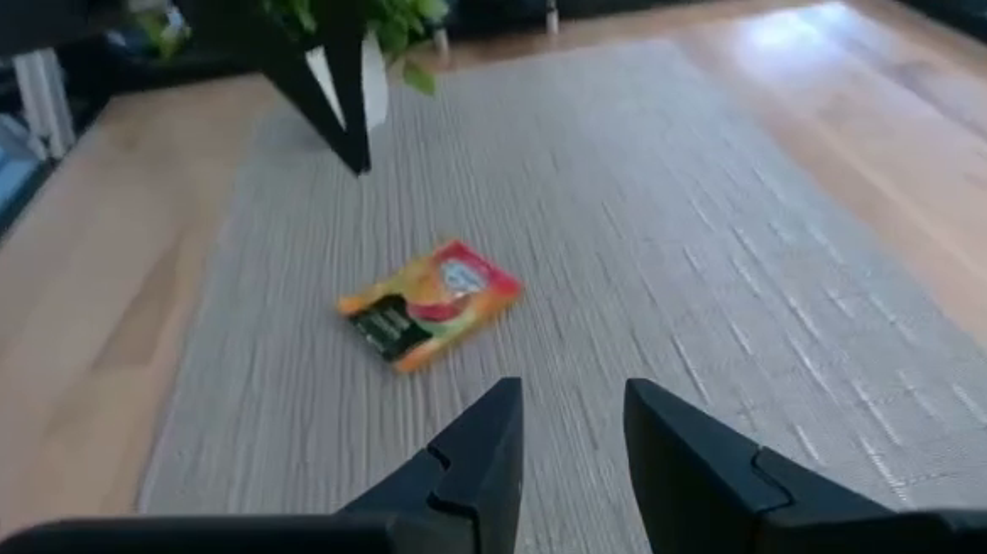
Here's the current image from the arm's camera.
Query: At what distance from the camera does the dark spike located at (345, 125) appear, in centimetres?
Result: about 23.3 centimetres
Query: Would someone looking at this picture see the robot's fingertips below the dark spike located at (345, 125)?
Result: yes
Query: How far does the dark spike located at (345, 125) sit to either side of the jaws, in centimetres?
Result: left: 8.9 centimetres
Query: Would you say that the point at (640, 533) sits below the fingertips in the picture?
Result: yes
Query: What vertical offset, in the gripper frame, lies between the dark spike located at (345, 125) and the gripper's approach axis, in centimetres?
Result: up: 4.6 centimetres
